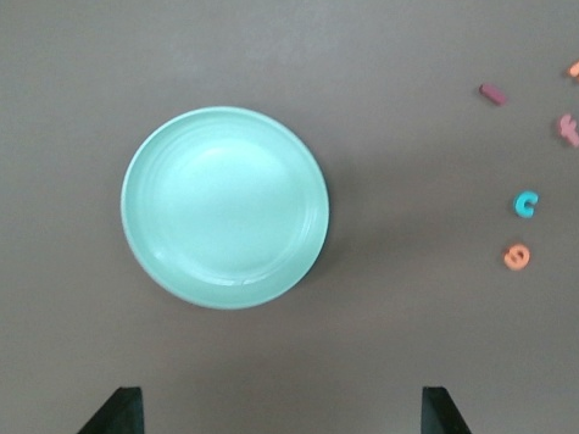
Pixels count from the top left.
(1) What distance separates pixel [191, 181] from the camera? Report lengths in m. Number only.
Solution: 0.47
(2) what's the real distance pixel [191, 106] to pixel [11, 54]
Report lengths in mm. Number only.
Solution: 171
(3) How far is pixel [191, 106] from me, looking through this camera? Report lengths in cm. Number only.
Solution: 46
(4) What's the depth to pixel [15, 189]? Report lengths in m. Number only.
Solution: 0.48
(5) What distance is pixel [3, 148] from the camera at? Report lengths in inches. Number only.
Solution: 18
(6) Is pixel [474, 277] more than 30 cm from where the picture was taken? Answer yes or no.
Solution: Yes.
